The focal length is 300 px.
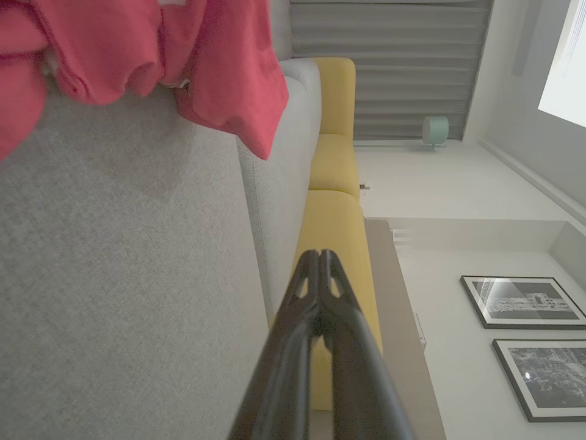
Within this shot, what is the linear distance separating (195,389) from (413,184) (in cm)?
268.0

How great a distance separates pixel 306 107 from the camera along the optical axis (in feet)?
4.834

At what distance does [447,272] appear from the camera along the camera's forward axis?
1.995m

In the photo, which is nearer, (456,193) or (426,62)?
(456,193)

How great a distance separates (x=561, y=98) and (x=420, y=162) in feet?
4.201

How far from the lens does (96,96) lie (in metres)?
0.128

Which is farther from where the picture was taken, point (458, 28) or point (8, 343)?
point (458, 28)

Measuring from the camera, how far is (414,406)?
0.980 meters

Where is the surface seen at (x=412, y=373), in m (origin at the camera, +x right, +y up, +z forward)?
(0.467, -0.598, 1.100)

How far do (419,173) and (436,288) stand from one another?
52.99 inches

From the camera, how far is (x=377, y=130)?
379.5 centimetres

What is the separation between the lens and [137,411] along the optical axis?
18.9 cm

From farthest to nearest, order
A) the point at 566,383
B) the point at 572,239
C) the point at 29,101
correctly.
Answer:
1. the point at 572,239
2. the point at 566,383
3. the point at 29,101

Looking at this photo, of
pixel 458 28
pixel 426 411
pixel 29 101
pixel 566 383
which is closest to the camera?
pixel 29 101

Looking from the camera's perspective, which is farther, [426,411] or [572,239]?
[572,239]

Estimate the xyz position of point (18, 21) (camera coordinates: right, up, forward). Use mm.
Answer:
(-85, 61, 95)

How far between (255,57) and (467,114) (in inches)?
163.40

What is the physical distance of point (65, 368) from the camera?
0.466 feet

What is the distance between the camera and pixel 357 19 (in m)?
3.231

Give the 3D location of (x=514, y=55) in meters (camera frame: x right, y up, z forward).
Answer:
(2.411, 1.798, 3.051)

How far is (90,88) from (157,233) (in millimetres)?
107

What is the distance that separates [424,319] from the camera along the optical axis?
1.657 meters

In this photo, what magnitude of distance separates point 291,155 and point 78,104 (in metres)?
0.822
